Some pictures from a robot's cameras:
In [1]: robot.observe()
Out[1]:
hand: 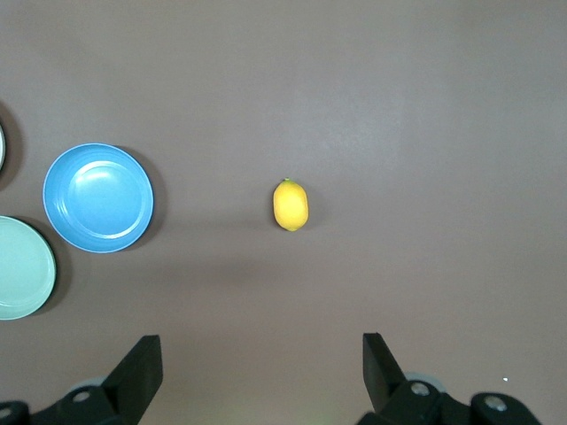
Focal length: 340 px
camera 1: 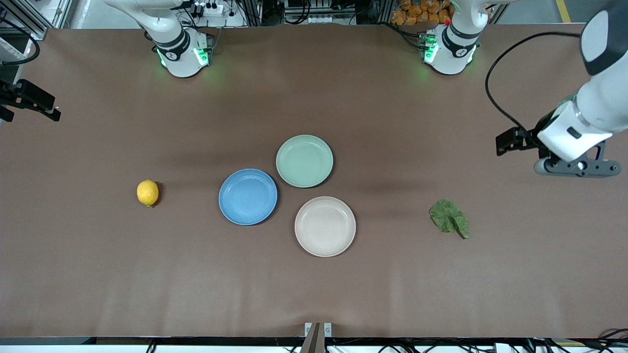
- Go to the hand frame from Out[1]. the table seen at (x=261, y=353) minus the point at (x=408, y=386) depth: 568 mm.
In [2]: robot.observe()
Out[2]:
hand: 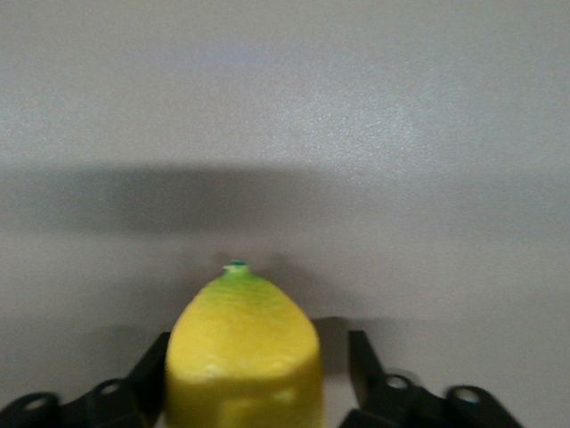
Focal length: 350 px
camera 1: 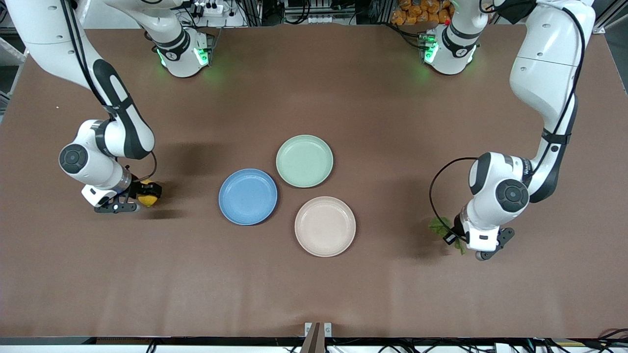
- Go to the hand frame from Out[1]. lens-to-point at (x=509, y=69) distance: 603 mm.
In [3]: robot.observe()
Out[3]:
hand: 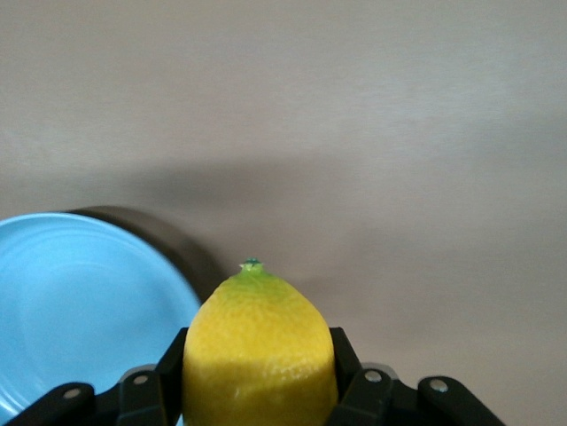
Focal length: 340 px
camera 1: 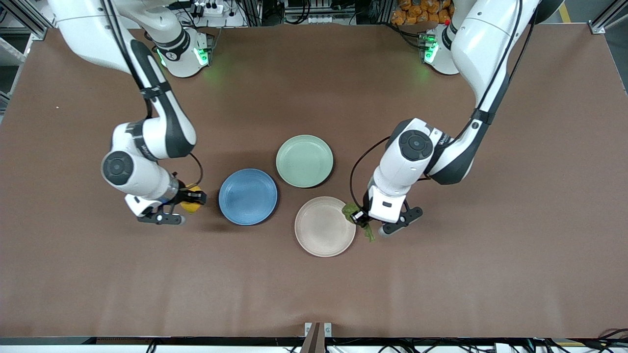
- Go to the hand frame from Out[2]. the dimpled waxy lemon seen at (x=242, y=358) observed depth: 106 mm.
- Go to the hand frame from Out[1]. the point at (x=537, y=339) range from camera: 668 mm.
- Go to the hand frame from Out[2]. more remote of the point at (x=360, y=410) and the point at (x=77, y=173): The point at (x=77, y=173).
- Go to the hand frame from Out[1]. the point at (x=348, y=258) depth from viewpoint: 649 mm.
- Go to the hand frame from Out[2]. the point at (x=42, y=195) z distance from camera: 151 mm.
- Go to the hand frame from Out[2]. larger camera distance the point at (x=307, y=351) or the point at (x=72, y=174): The point at (x=72, y=174).
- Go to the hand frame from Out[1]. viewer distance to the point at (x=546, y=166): 624 mm.
